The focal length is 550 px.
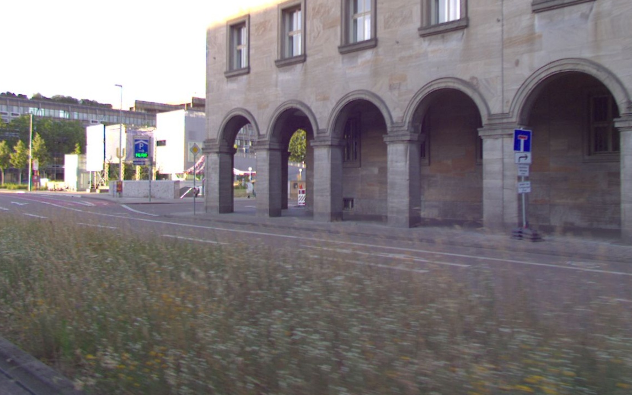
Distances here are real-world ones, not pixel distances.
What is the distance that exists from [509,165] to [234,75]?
45.4ft

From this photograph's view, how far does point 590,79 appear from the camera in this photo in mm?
17324

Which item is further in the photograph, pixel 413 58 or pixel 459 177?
pixel 459 177

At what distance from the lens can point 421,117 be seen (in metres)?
18.5

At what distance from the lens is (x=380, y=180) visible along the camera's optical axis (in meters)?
23.4

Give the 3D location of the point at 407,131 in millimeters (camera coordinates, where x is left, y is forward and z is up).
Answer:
(-3074, 18228, 2151)

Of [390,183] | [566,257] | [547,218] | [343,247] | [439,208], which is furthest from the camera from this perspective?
[390,183]

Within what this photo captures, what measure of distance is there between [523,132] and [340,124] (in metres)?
7.75

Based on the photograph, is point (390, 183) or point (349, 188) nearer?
point (390, 183)

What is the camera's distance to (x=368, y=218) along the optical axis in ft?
77.3

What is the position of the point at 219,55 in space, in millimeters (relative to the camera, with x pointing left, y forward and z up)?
(4554, 25755, 6491)

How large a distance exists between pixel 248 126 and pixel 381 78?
412 inches

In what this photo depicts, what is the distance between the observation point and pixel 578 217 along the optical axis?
17.7 m

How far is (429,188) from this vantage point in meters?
21.8

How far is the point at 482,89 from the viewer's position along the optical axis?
53.4ft

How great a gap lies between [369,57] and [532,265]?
1026 centimetres

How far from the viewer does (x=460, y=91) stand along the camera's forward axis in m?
17.2

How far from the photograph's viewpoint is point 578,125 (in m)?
17.6

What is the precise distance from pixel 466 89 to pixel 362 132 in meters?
7.91

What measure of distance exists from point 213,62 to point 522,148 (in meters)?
16.3

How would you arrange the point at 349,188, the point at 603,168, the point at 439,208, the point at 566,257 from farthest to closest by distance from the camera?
the point at 349,188 > the point at 439,208 > the point at 603,168 > the point at 566,257

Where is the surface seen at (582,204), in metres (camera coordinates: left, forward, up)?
(-8.66, 17.67, -0.21)

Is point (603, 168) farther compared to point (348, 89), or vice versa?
point (348, 89)
